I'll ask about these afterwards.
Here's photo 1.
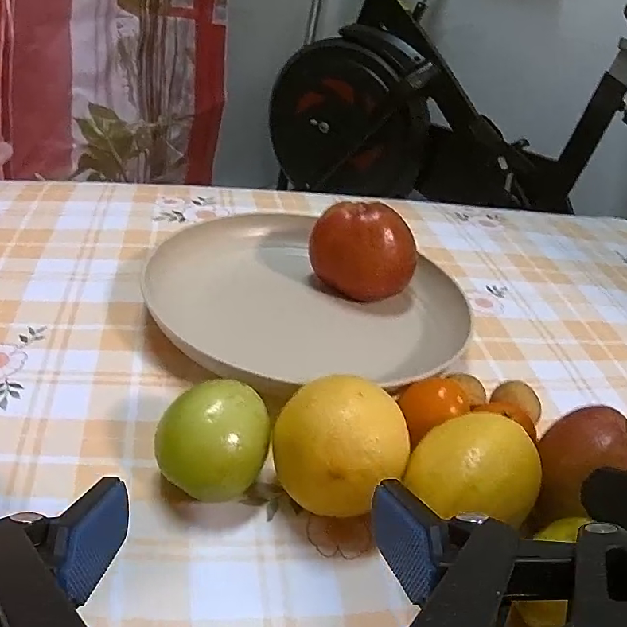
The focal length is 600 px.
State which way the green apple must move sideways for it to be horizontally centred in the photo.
right
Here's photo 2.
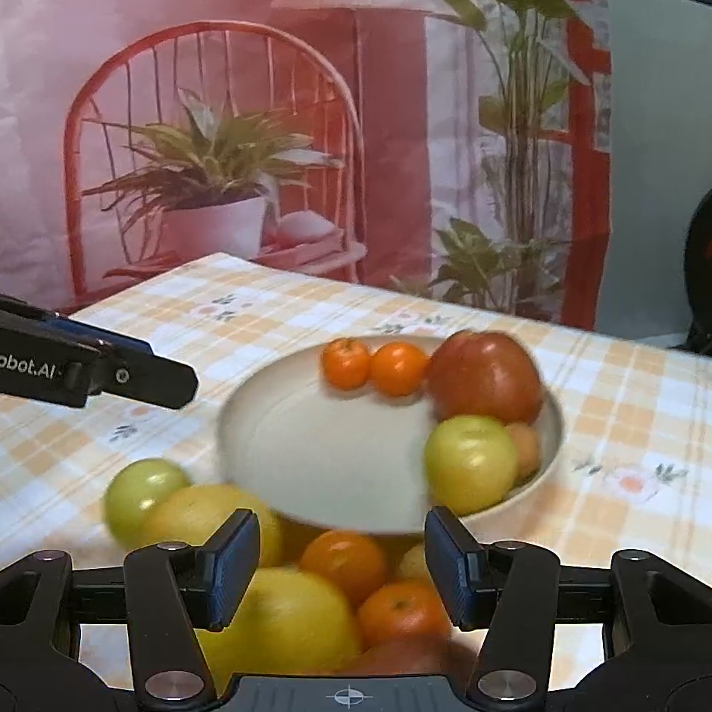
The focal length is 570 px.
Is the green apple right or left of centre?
right
